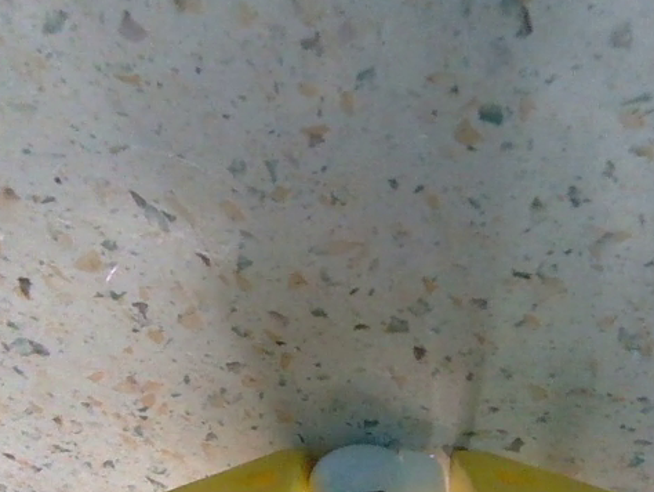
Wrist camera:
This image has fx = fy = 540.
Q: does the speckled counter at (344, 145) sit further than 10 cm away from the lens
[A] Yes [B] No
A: B
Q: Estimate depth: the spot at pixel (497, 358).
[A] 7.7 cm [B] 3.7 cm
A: A
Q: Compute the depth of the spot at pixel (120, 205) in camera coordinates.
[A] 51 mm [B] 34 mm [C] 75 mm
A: C
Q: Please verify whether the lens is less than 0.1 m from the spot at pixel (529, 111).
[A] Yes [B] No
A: A
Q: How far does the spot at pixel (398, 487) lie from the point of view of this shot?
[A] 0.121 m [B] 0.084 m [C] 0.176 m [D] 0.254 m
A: B
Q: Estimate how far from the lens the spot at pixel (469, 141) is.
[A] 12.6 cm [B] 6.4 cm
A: B
